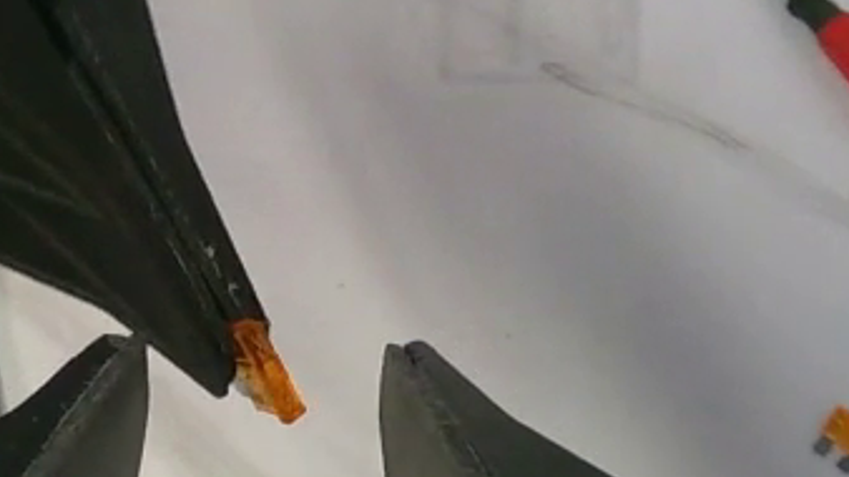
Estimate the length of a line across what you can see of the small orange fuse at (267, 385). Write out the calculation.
True size ≈ 2.1 cm
Edge pixels: (237, 321), (286, 423)
Apparent size = √((286 - 237)² + (423 - 321)²) = 113 px
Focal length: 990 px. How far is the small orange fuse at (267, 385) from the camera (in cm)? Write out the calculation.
Depth = focal length × true size / apparent size = 990 × 2.1 / 113 = 18.4 cm
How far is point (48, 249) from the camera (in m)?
0.19
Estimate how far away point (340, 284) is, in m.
0.41
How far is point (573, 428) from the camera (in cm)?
36.6
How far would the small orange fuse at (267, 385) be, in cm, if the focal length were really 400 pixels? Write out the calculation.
Depth = focal length × true size / apparent size = 400 × 2.1 / 113 = 7.4 cm
